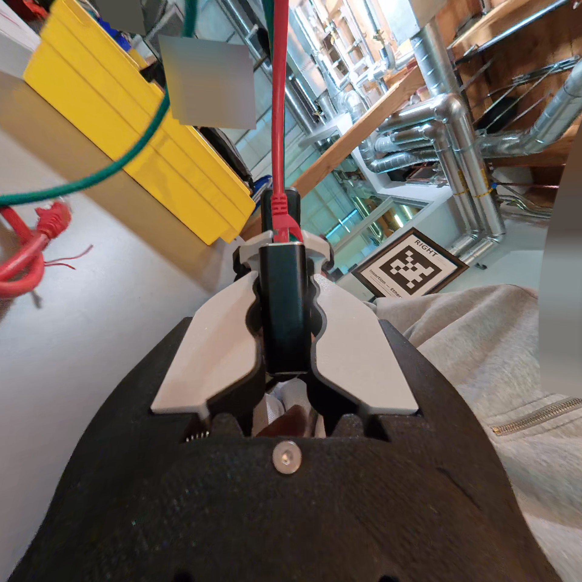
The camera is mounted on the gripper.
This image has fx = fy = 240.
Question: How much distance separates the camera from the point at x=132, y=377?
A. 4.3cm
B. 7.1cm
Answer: B.

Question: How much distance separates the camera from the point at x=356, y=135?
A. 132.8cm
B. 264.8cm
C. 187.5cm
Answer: B.

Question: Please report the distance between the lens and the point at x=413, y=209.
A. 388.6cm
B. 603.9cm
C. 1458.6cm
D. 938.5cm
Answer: A.

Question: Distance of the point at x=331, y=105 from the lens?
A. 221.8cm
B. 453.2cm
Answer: B.

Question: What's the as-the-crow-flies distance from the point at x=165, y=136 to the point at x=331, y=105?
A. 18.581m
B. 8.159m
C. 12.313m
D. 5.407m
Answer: D.

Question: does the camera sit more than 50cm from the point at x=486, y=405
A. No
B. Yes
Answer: A.

